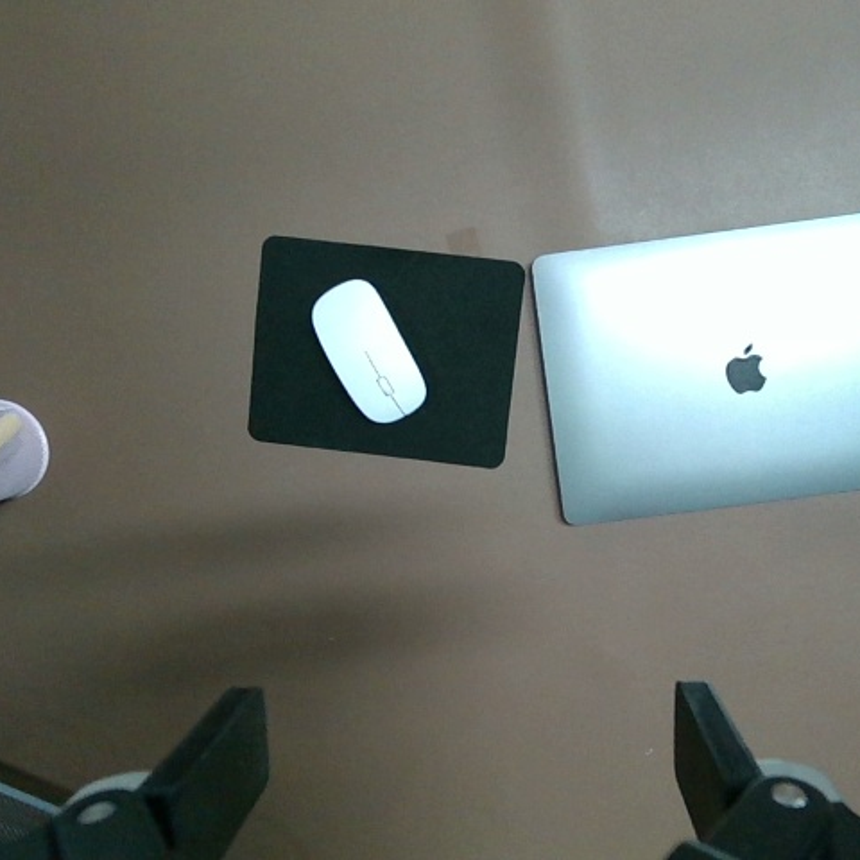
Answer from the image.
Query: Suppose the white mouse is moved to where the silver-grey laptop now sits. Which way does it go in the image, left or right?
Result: right
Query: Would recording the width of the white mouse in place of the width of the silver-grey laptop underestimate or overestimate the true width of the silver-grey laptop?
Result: underestimate
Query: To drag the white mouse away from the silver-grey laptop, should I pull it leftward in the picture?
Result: yes
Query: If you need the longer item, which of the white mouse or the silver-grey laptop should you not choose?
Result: the white mouse
